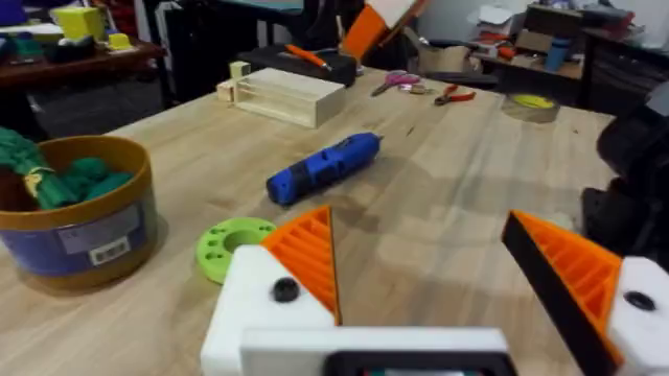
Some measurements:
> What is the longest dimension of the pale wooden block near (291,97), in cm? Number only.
21.5
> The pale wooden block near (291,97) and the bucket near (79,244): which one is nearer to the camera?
bucket
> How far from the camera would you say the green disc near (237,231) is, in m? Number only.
0.404
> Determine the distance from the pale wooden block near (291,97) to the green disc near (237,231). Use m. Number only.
0.354
